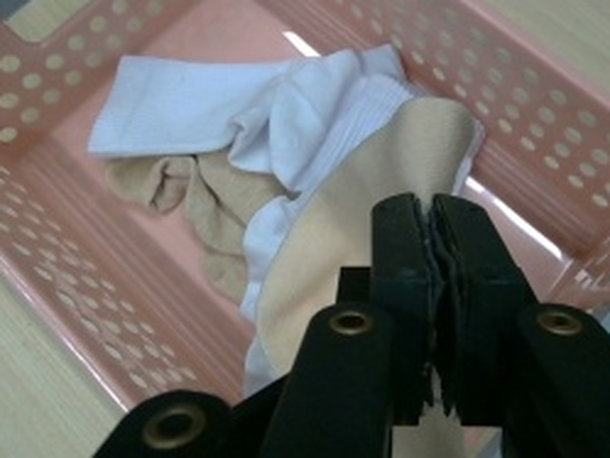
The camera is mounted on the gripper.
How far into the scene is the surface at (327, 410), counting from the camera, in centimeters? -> 5.8 cm from the camera.
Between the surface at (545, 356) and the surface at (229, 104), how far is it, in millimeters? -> It comes to 257 mm.
